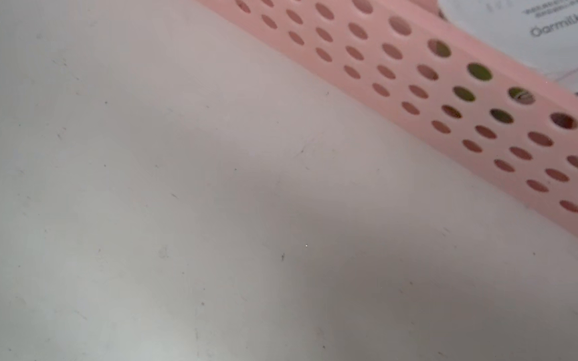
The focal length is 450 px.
What's the camera depth reading for the surface at (389, 236), in centimetres?
20.3 cm

For this photo, is the surface at (553, 192) or the surface at (71, 142) closer to the camera?
The surface at (553, 192)

How far into the scene is the surface at (107, 263), counting from the camera, in centimetres?
20.2 cm

How far away from the viewer does the surface at (358, 251) sit, in centimetres?
20.1 cm

Please report the distance between the lens and the surface at (441, 238). Give it in centimetres.
20.2 cm

What is the Euclidean distance between the surface at (441, 238) and the surface at (372, 351), in centimetres?
5.6 cm

Camera-to-surface at (372, 351) range, in centimetres?
18.9 cm

How far is the surface at (358, 251) to the surface at (107, 263), in centimetres?
11.4 cm

